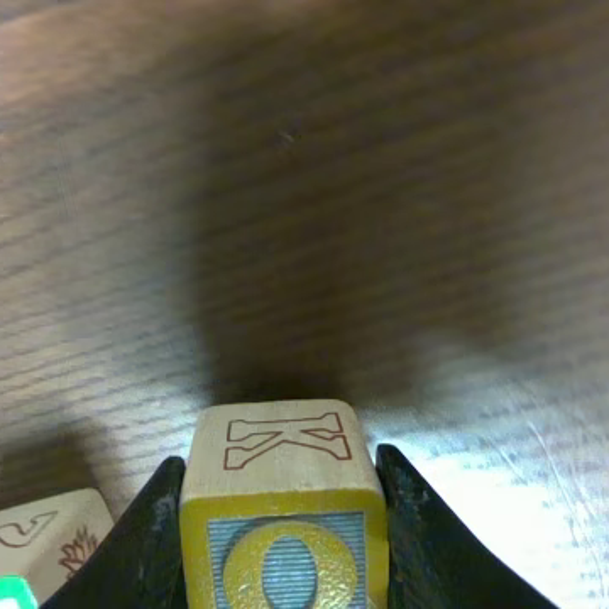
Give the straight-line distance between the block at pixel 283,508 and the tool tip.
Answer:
2 centimetres
